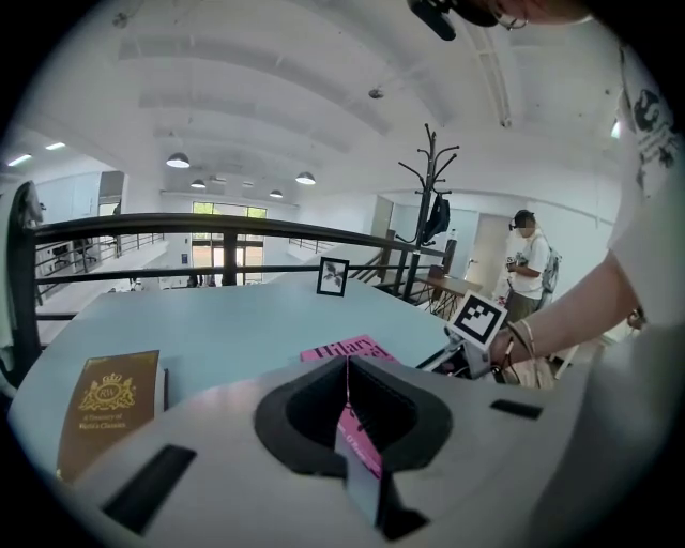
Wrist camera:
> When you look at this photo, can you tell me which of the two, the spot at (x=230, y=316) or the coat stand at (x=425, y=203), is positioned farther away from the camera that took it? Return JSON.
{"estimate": "coat stand at (x=425, y=203)"}
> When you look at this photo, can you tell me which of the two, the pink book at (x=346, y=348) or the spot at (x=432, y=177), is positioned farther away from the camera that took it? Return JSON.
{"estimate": "spot at (x=432, y=177)"}
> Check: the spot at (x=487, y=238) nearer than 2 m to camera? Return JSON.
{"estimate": false}
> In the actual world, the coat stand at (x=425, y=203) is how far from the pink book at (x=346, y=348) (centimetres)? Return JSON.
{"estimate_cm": 89.3}
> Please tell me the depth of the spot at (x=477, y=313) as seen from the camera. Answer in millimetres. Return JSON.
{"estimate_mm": 186}
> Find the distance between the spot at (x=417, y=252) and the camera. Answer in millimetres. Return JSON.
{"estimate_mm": 883}
